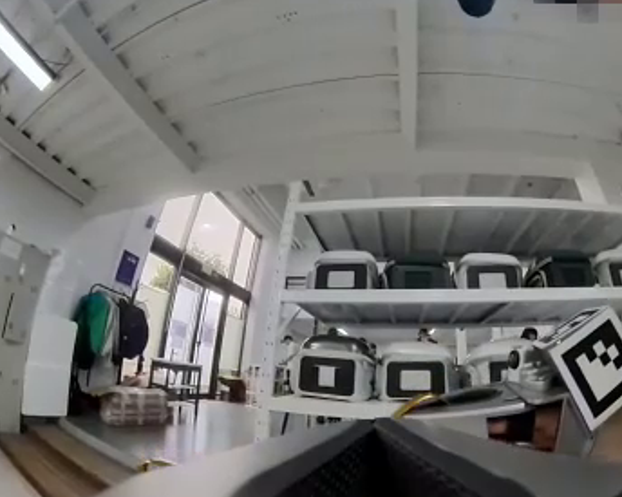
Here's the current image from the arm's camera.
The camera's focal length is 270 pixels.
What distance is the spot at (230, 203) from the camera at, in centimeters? 560.8 cm
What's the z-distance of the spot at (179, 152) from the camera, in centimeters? 223.1 cm
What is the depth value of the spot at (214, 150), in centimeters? 239.8 cm
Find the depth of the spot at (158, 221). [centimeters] 398.0 cm
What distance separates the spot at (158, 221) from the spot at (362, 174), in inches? 130.4 in
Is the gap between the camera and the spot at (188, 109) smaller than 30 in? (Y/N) N
